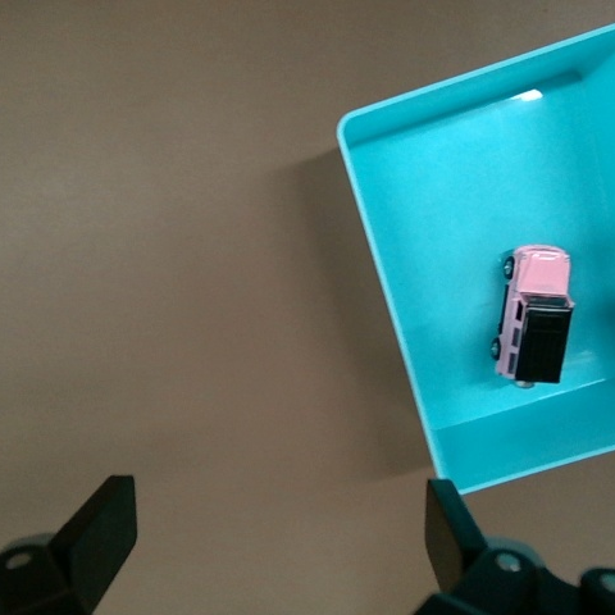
Could you tell me how far to the left or right the turquoise bin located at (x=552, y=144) is from the fingers? (in mm) Answer: right: 231
The pink jeep toy closer than 200mm to the fingertips? Return a boolean. Answer: False
Would you say the end effector should go up or down, in its camera view, to point directly at the turquoise bin? Answer: up
